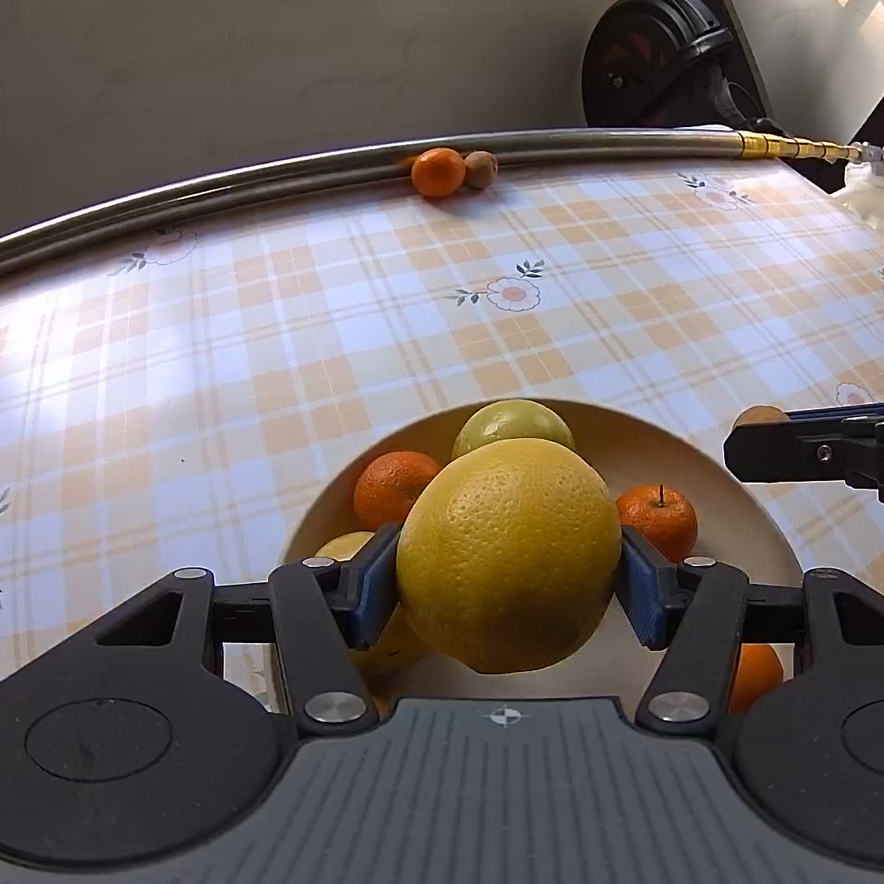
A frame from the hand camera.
From this photo, how wide is the large yellow grapefruit? Round it.
2 inches
Depth of the mandarin from the viewer? Round it.
15 inches
how far apart the checked tabletop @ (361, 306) and the metal pole @ (205, 185)
Round it.
6 inches
Estimate the distance from the camera to the metal pole. Round it.
14 inches
